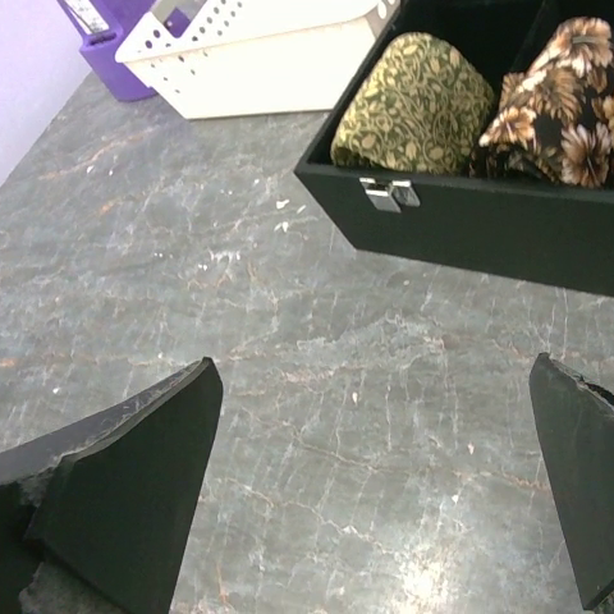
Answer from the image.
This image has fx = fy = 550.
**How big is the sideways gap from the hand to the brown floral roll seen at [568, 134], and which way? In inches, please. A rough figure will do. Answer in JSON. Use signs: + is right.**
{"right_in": 3}

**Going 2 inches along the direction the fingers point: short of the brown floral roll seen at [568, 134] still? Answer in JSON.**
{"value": true}

